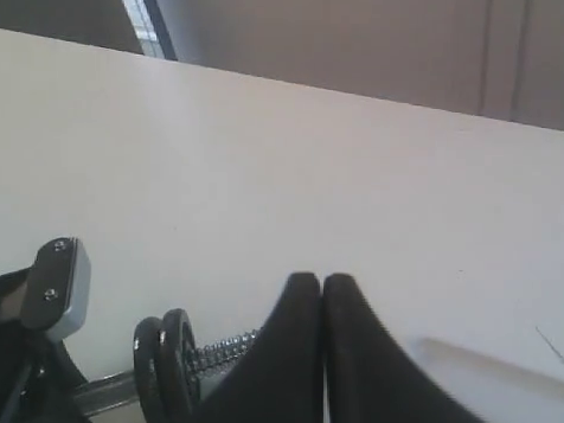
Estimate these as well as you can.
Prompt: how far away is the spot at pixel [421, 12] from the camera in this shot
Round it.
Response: Roughly 38in

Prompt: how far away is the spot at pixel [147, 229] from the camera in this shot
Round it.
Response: Roughly 26in

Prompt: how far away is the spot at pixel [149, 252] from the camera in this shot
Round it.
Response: Roughly 25in

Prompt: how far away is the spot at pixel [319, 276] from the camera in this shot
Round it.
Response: Roughly 23in

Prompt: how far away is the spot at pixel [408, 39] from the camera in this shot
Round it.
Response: Roughly 40in

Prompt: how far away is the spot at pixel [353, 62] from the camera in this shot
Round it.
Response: Roughly 44in

